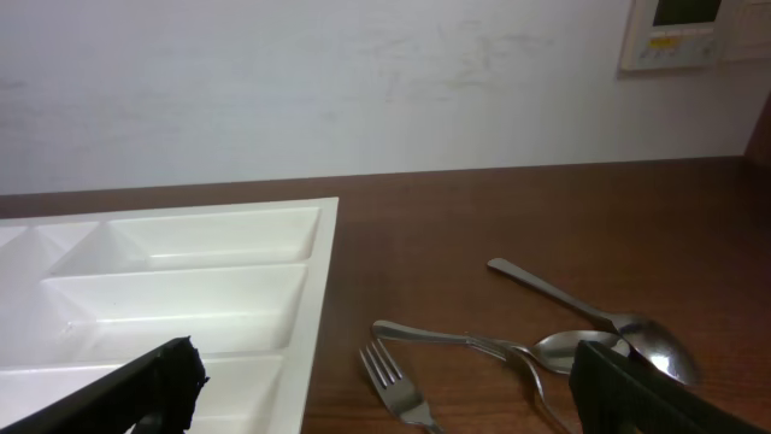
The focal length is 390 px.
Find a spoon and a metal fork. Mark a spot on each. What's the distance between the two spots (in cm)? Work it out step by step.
Spoon: at (646, 335), depth ≈ 31.2 cm
Metal fork: at (402, 398), depth ≈ 27.5 cm
Gap in the image plane ≈ 20.1 cm
Depth gap = 31.2 − 27.5 = 3.7 cm
Total distance = √(gap in the image plane² + depth gap²) = √(20.1² + 3.7²) = 20.4 cm
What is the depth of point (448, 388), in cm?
28.0
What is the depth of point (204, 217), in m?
0.43
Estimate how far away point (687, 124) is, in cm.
60.1
